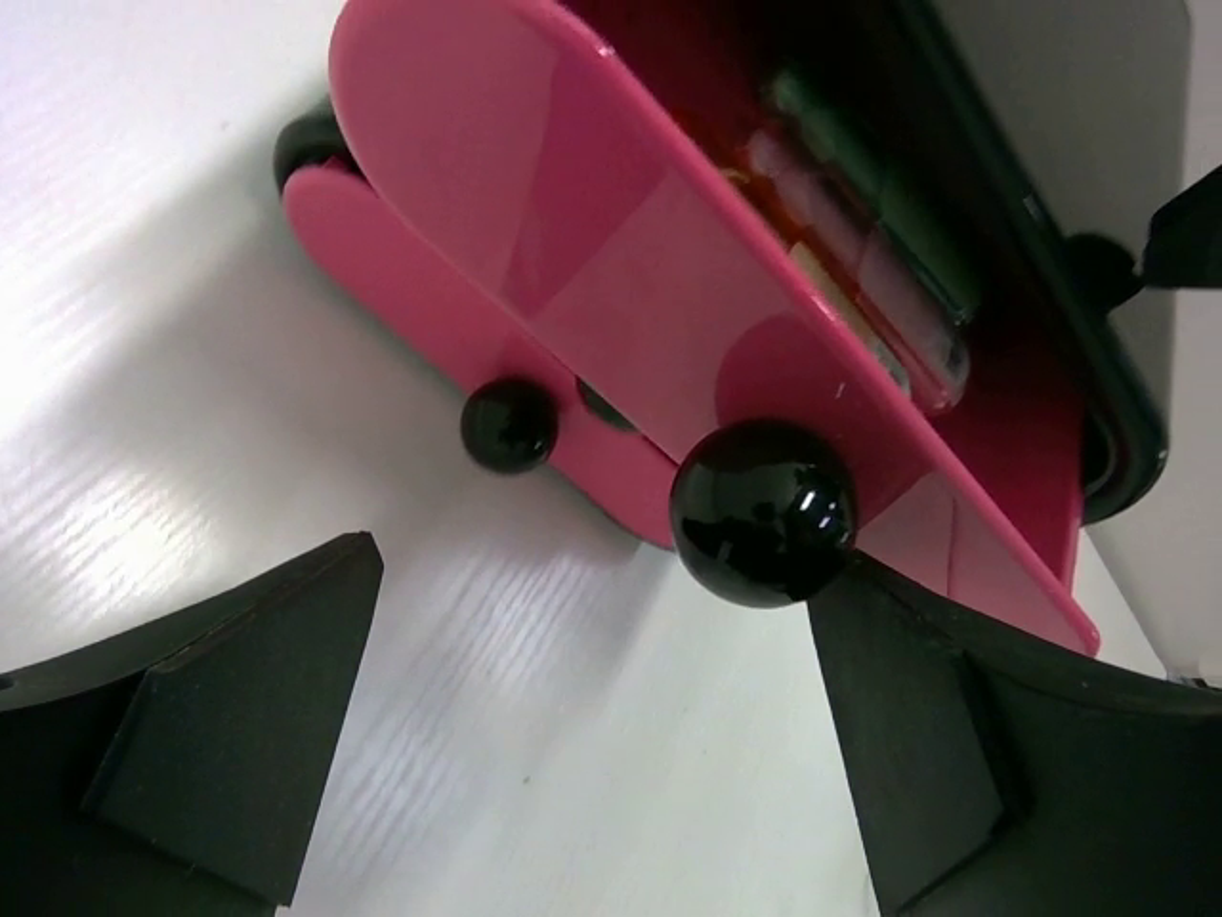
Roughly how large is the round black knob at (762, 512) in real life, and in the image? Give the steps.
True size ≈ 2.8 cm
Edges: (762, 421), (762, 606)
Apparent size = 606 − 421 = 185 px
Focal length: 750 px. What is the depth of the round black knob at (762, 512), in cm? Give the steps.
Depth = focal length × true size ÷ apparent size = 750 × 2.8 ÷ 185 = 11.4 cm
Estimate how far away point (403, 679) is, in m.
0.228
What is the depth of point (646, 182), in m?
0.093
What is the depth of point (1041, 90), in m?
0.138
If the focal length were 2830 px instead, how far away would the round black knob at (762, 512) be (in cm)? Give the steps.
Depth = focal length × true size ÷ apparent size = 2830 × 2.8 ÷ 185 = 42.8 cm
